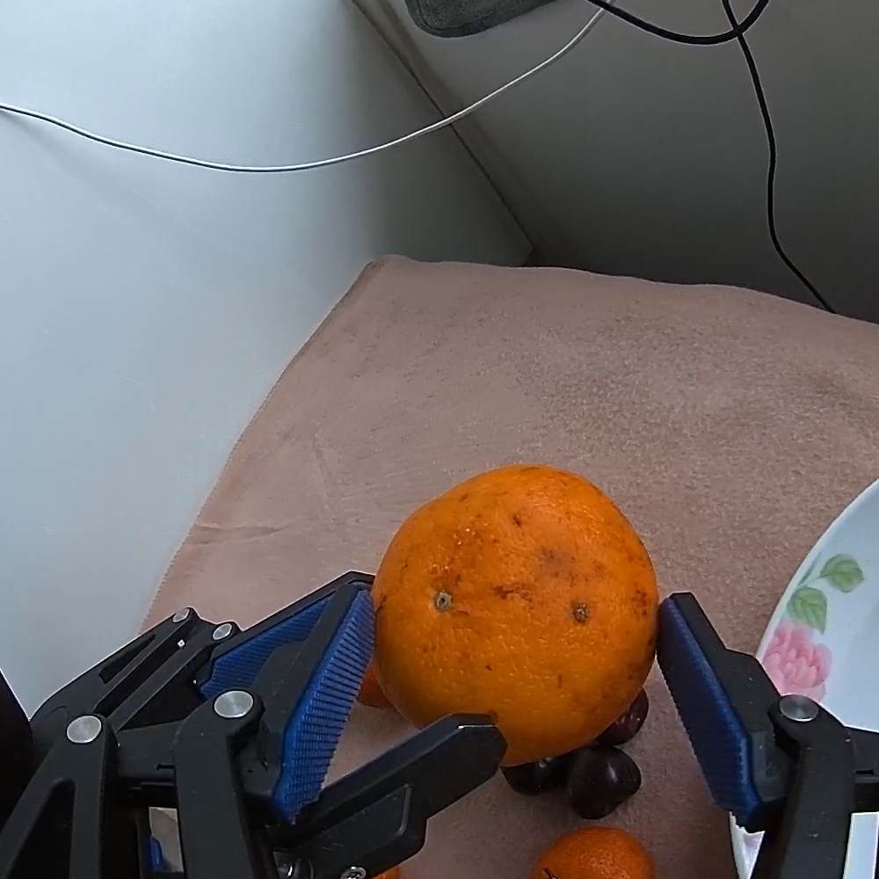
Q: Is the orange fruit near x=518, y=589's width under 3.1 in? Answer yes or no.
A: Yes
